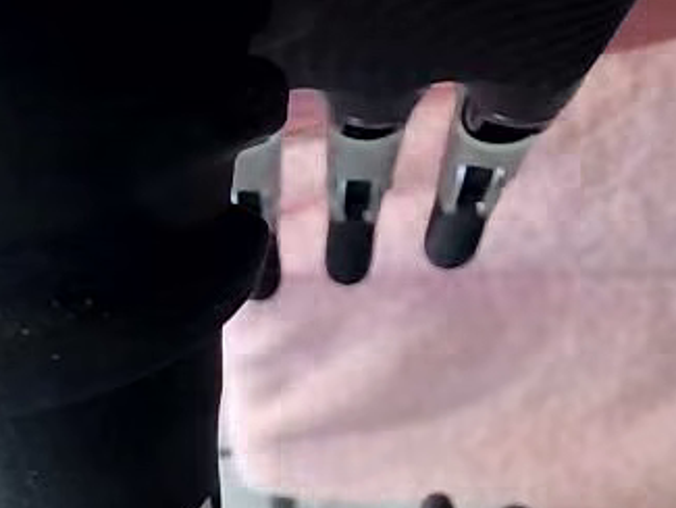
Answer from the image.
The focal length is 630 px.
Camera-to-point at (371,225) range?
Options: 9 cm | 69 cm | 35 cm | 18 cm
Answer: 18 cm
What is the distance between the camera and the point at (71,284)?
Options: 3 cm | 5 cm | 10 cm
Answer: 5 cm
How far from the camera would you say the point at (192,419) is?
Options: 5 cm | 7 cm
Answer: 7 cm
In the actual world, the point at (516,40) is how far from the point at (171,150)?
Options: 1 cm | 6 cm | 2 cm | 3 cm
Answer: 6 cm
What distance is the point at (346,269) from the camera at?
Options: 5 cm | 10 cm | 20 cm | 3 cm
Answer: 20 cm
depth of the point at (102,434)
Options: 9 cm | 6 cm
Answer: 6 cm
